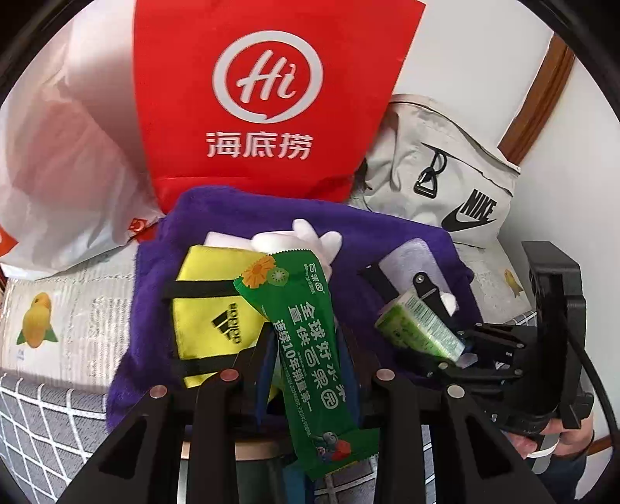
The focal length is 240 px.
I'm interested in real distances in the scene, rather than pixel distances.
* **measured distance the point at <345, 383> to the point at <339, 178>:** 21.6 centimetres
* **distance to the point at <339, 178> minus distance to the point at <345, 383>:** 15.5 centimetres
* **far object the point at <366, 301> vs the point at <163, 320>:** the point at <366, 301>
* **the point at <398, 116> or the point at <143, 340> nearer camera:** the point at <143, 340>
* **the point at <271, 99> camera range:** 15.6 centimetres
* **the point at <398, 116> ↔ the point at <271, 99> distance:** 16.0 centimetres
* **straight-line distance the point at <143, 340> to the point at <366, 301>:** 20.2 centimetres
